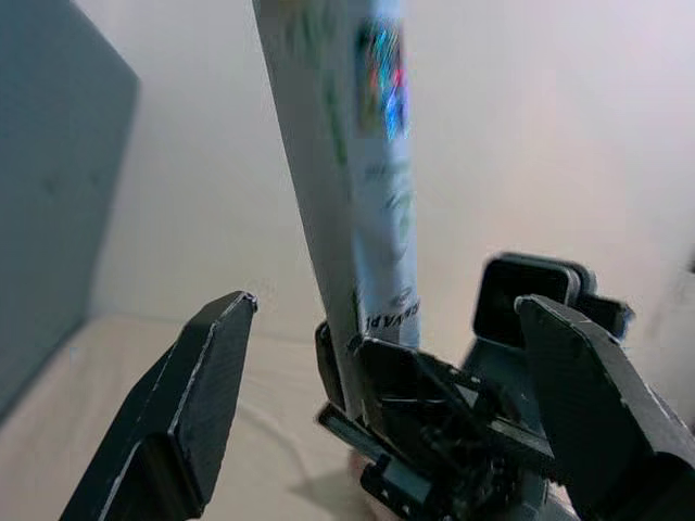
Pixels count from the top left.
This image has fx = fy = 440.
Order the surface at (484, 404) and the surface at (185, 76) by distance to the camera: which is closest? The surface at (484, 404), I think.
Order the tube at (359, 186) and the surface at (409, 480) by distance to the camera: which is closest? The tube at (359, 186), I think.
Order the surface at (93, 350) and the surface at (590, 308) by distance to the camera: which is closest? The surface at (590, 308), I think.
